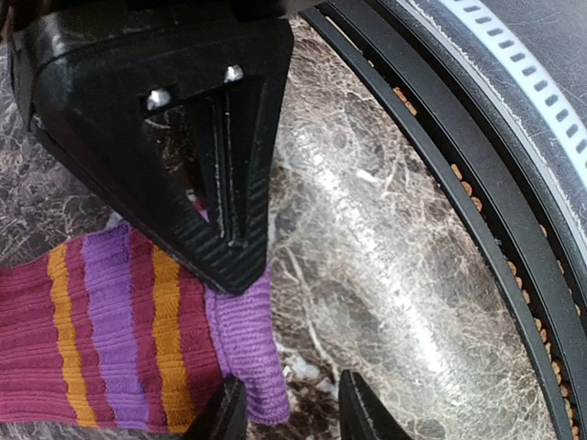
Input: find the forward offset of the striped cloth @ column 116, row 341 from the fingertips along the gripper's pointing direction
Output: Roughly 0.010 m.
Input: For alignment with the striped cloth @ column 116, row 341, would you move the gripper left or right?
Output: Left.
